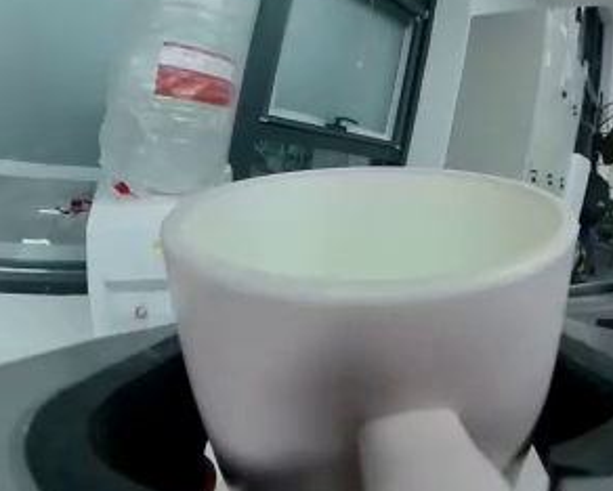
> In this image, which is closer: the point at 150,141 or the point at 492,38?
the point at 150,141
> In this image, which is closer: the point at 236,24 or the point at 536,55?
the point at 236,24
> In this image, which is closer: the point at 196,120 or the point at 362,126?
the point at 196,120
